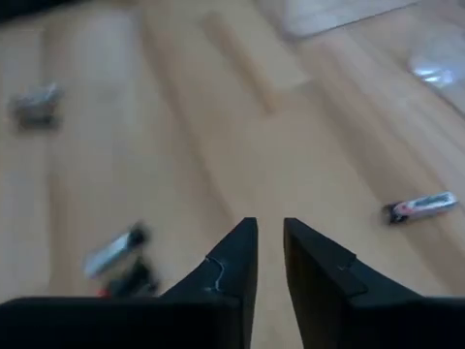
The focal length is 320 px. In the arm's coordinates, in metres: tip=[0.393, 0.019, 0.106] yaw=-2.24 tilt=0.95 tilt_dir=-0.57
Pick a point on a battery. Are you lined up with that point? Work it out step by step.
Battery: at (419, 206)
Spot straight below the gripper: (278, 303)
Error right in the picture ≈ 0.106 m
Error up in the picture ≈ 0.062 m
Picture right, in the arm's axes = (cos(yaw), sin(yaw)) = (cos(-2.24), sin(-2.24)) = (-0.620, -0.784)
Picture up, in the arm's axes = (-sin(yaw), cos(yaw)) = (0.784, -0.620)
Move = error right × picture right + error up × picture up = 0.106 × (-0.620, -0.784) + 0.062 × (0.784, -0.620) = (-0.017, -0.122) m
New position = tip + move = (0.393, 0.019) + (-0.017, -0.122) = (0.376, -0.103) m
Distance to move = √((-0.017)² + (-0.122)²) = 0.123 m
Lined up (within 0.02 m)? 0.123 ≥ 0.02, so no
